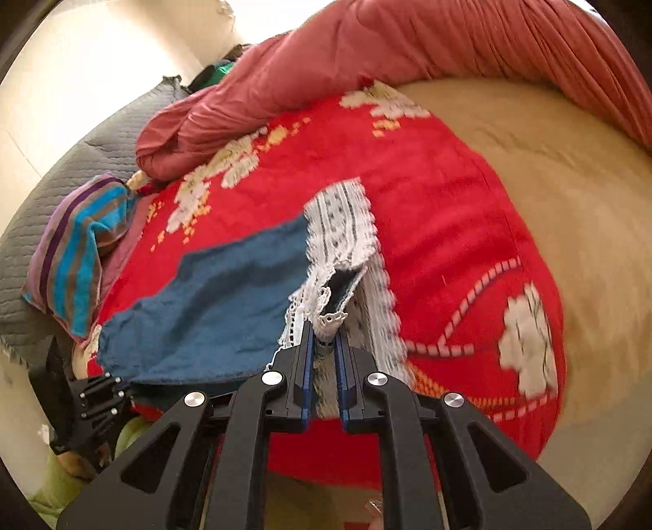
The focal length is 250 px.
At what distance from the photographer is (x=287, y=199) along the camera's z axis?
348 millimetres

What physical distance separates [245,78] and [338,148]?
53.4cm

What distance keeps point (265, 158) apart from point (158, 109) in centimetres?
149.9

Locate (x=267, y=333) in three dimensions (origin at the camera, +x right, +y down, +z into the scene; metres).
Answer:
(-0.050, 0.058, 0.216)

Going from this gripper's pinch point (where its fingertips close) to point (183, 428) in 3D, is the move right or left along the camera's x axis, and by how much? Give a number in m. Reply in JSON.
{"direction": "left", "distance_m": 0.040}

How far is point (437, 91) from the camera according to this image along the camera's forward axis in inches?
14.97

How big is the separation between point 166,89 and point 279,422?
2.226 m

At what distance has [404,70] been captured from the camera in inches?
16.79

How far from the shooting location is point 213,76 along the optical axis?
1.386m

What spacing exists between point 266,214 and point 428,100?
374 mm

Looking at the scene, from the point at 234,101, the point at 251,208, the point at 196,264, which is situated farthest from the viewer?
the point at 234,101

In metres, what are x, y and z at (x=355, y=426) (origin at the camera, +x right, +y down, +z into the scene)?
(0.010, 0.049, 0.066)

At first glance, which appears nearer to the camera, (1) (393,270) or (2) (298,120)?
(1) (393,270)

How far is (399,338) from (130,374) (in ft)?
1.238

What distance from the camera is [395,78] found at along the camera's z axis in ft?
1.475

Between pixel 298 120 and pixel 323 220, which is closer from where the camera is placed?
pixel 323 220

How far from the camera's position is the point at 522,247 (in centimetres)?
15.2

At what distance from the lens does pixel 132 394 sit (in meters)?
0.196

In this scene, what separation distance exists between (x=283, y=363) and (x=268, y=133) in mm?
625

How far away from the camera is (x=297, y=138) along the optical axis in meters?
0.471

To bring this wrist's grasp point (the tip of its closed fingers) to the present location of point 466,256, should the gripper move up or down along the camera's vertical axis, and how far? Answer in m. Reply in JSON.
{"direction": "up", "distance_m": 0.046}

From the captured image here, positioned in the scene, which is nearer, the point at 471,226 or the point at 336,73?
the point at 471,226

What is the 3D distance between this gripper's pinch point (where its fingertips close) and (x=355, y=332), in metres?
0.035

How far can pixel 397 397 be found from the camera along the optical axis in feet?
0.224

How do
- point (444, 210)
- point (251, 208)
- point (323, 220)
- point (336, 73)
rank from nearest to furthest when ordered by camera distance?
point (444, 210) < point (323, 220) < point (251, 208) < point (336, 73)

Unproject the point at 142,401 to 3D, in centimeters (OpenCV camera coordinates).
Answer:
(-21.1, 15.4, 20.2)

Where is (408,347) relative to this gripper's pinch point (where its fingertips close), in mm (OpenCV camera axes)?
(56, 17, 28)
